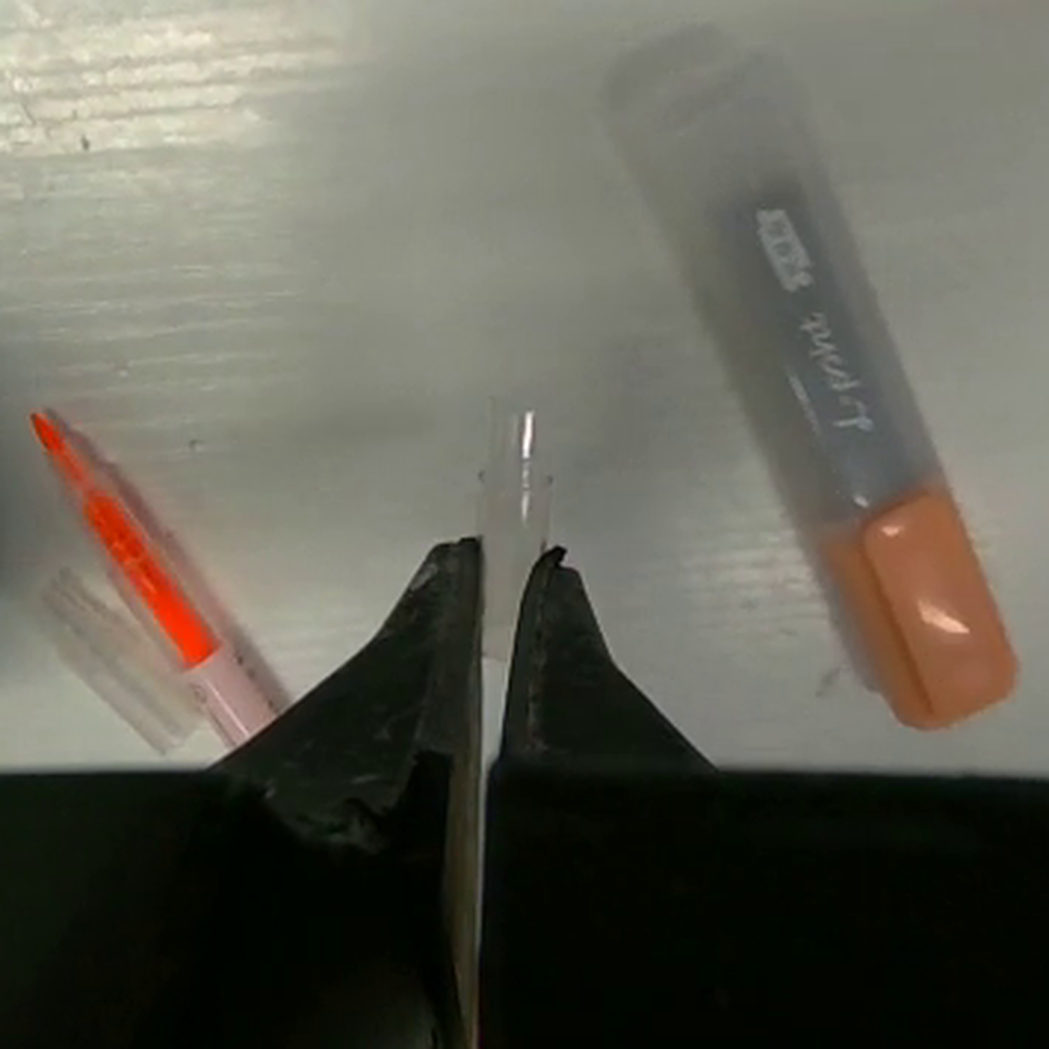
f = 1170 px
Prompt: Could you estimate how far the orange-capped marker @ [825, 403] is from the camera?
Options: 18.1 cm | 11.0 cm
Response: 18.1 cm

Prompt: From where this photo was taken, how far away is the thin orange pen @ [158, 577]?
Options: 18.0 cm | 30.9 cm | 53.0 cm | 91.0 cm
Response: 18.0 cm

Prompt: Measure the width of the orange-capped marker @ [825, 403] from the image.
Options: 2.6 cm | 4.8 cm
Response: 2.6 cm

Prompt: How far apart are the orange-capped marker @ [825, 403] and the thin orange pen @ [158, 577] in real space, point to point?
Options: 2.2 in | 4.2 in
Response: 4.2 in

